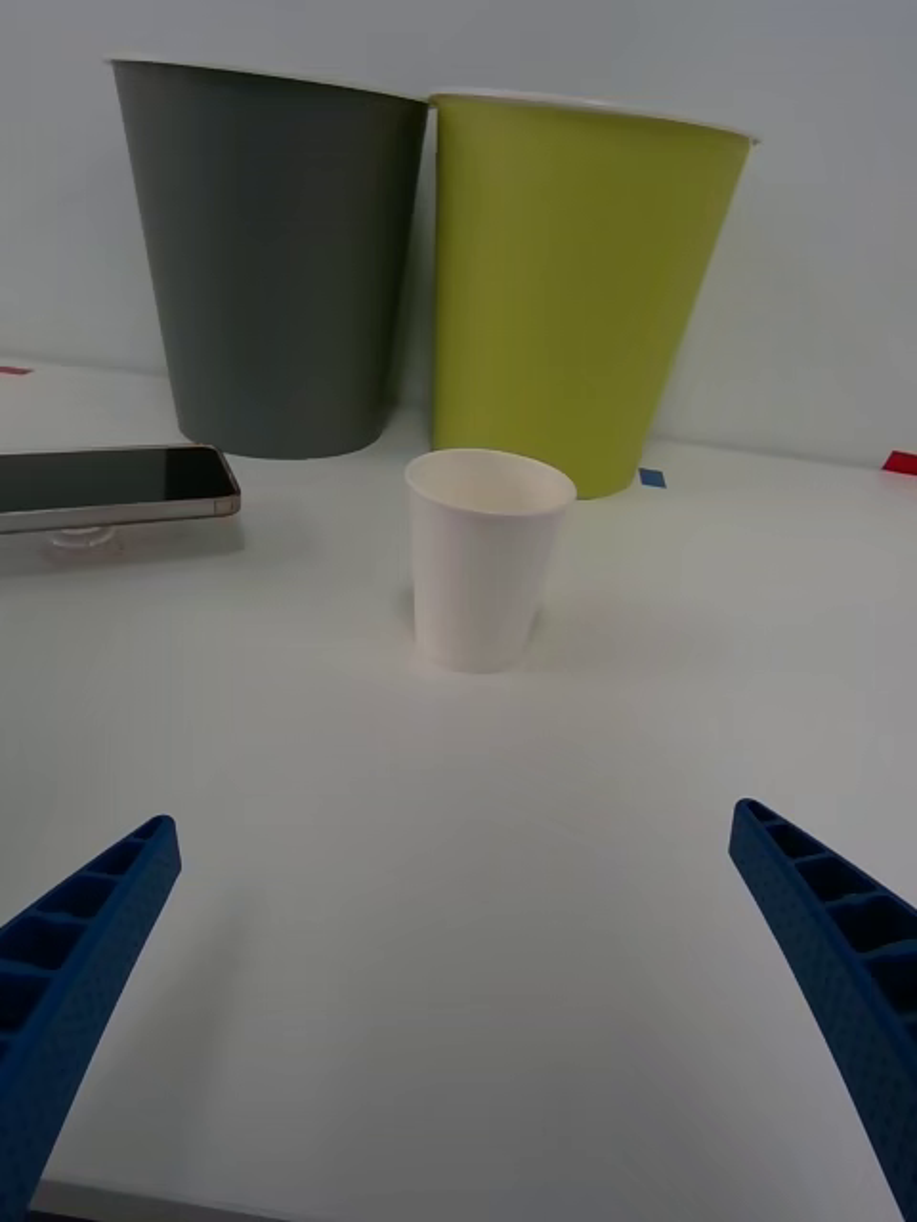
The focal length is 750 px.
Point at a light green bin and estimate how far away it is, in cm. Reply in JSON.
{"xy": [574, 287], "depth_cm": 44.1}
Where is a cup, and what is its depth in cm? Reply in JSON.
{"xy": [486, 558], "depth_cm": 29.5}
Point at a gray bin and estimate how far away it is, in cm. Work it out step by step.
Pixel: (277, 266)
Edge pixels: (148, 253), (402, 283)
Size in pixels = √((402 − 148)² + (283 − 253)²) = 256 px
Physical size ≈ 16.9 cm
Depth = focal length × physical size ÷ size in pixels = 750 × 16.9 ÷ 256 = 49.5 cm
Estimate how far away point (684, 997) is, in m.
0.213
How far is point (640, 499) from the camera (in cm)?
54.3
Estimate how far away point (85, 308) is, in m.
0.659
